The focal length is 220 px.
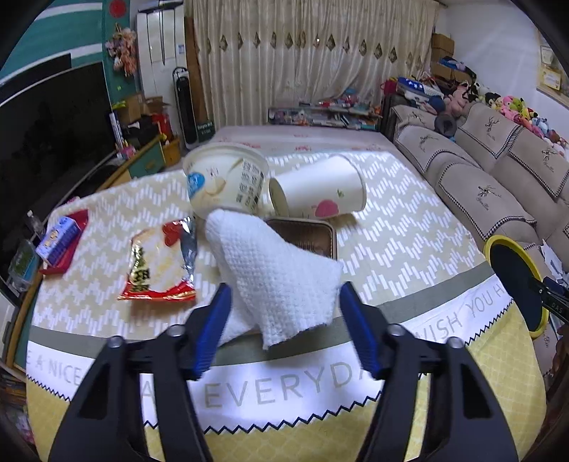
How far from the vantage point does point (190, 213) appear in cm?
24.7

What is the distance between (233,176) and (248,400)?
6.97 inches

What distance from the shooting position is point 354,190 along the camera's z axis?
0.674 ft

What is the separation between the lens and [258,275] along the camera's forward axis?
12.8 cm

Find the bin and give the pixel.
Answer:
[497, 245]

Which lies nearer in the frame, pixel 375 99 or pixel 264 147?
pixel 264 147

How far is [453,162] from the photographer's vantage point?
1054 mm

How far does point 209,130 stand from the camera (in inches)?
87.34

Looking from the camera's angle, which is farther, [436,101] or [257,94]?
[257,94]

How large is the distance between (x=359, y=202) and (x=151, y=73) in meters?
2.435

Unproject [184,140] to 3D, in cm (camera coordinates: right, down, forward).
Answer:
(-103.3, -98.1, 198.0)

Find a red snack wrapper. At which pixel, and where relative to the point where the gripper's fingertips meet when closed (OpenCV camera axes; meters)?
(157, 267), offset (-0.115, -0.005, 0.045)

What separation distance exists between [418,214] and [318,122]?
218.2 cm

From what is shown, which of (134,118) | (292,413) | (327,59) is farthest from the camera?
(327,59)

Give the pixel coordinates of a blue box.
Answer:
(59, 240)

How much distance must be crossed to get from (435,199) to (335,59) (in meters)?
2.584

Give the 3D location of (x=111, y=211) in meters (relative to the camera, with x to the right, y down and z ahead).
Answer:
(-0.240, -0.032, 0.238)

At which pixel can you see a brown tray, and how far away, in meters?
[305, 235], 0.198 meters

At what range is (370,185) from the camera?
0.916 ft

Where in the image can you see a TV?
(53, 117)

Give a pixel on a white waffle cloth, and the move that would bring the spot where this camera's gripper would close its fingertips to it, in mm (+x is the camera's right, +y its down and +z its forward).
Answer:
[274,270], offset (-4, -14, -6)

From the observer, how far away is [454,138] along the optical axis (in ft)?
4.720

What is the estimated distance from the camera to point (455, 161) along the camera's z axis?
1.053 m
